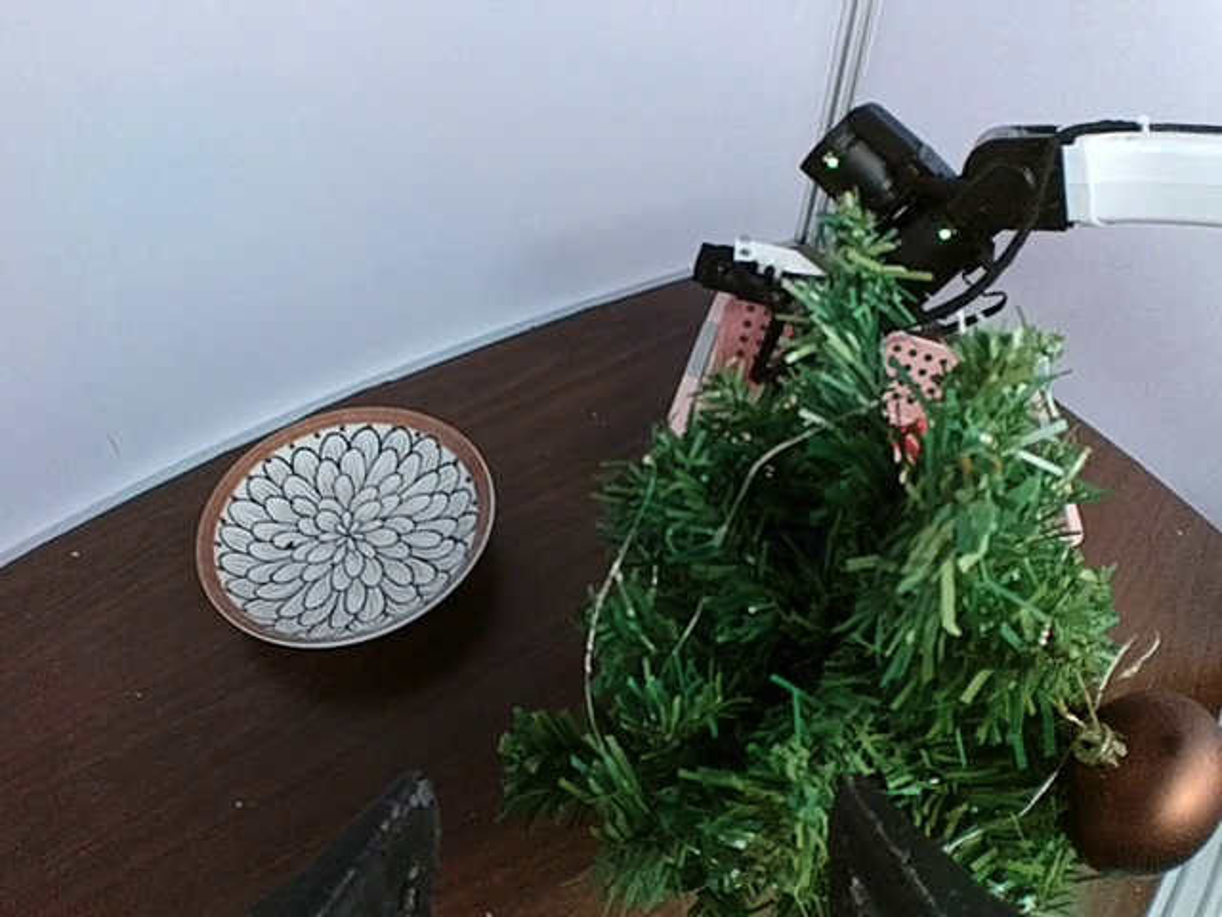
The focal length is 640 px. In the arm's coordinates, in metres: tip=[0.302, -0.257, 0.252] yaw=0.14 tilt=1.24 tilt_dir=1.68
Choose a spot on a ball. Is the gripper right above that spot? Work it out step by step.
Ball: at (1148, 780)
Where the gripper would land: (617, 867)
Error right in the picture ~ 0.116 m
Error up in the picture ~ -0.003 m
Picture right, in the arm's axes = (cos(yaw), sin(yaw)) = (cos(0.14), sin(0.14)) = (0.990, 0.140)
Picture up, in the arm's axes = (-sin(yaw), cos(yaw)) = (-0.140, 0.990)
Move = error right * picture right + error up * picture up = 0.116 * (0.990, 0.140) + (-0.003) * (-0.140, 0.990) = (0.115, 0.013) m
New position = tip + move = (0.302, -0.257) + (0.115, 0.013) = (0.417, -0.244) m
Length of the move = sqrt(0.115**2 + 0.013**2) = 0.116 m
Lined up (within 0.02 m)? 0.116 >= 0.02, so no
